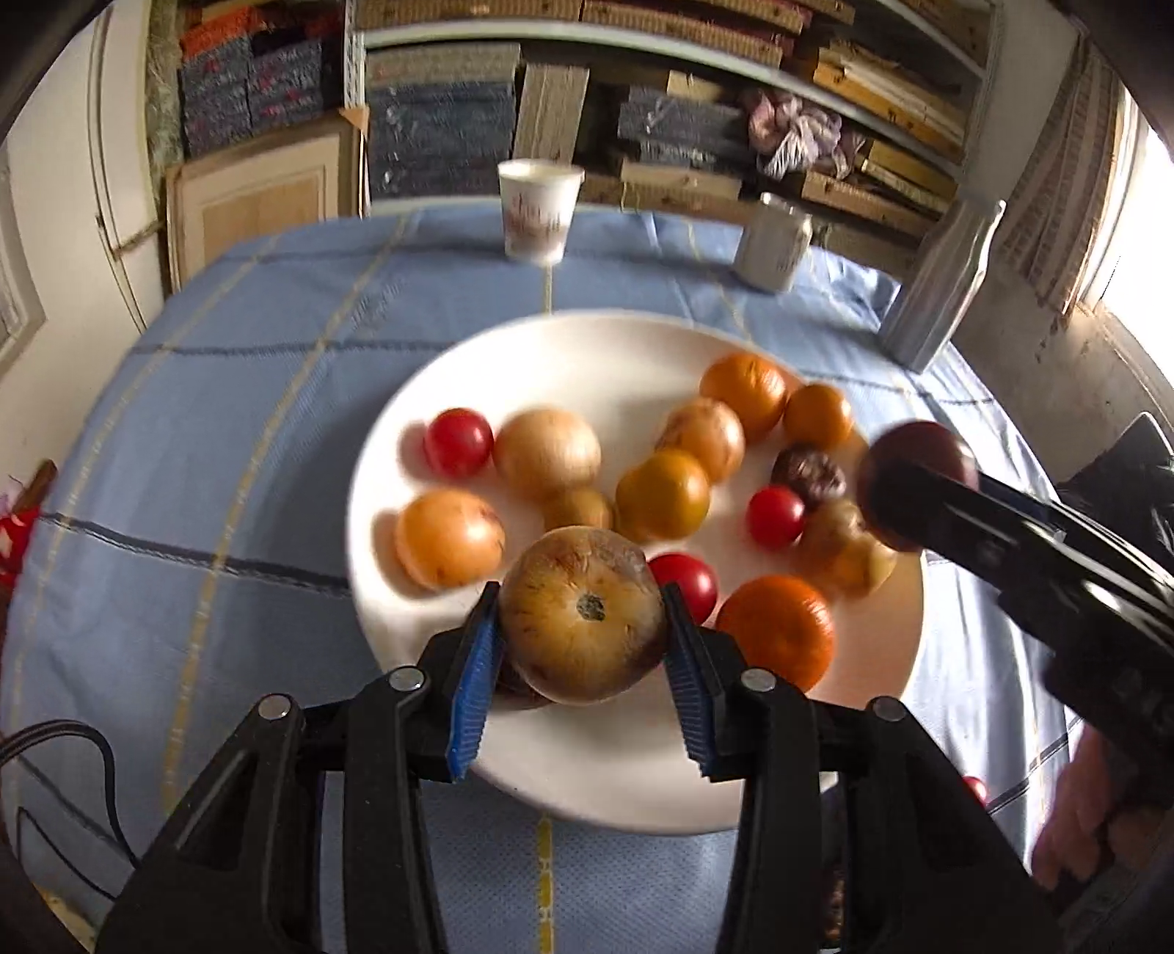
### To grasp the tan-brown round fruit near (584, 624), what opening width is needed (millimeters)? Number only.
38

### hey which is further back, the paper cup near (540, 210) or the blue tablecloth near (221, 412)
paper cup

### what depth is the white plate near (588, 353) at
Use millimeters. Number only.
247

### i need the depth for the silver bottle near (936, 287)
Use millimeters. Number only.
293

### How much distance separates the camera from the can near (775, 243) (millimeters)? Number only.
345

